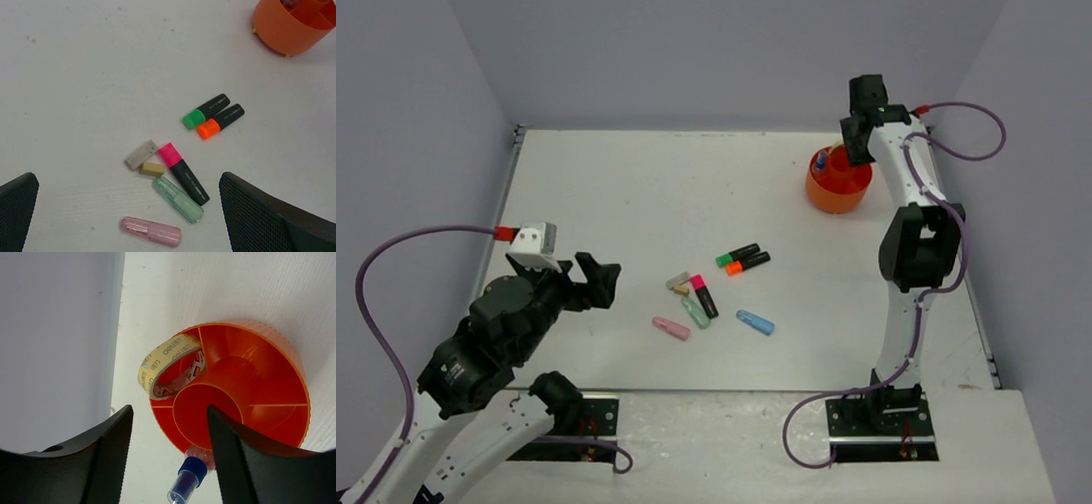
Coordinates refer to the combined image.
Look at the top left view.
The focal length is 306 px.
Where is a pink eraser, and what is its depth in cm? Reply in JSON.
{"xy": [151, 232], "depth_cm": 40.9}
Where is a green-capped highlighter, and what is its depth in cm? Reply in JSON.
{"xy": [205, 111], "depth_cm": 51.2}
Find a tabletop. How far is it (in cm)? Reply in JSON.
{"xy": [3, 72], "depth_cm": 45.4}
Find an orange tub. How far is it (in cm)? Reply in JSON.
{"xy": [282, 32], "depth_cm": 58.7}
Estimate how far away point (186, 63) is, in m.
0.563
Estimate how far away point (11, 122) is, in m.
0.427
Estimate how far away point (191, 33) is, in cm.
59.8
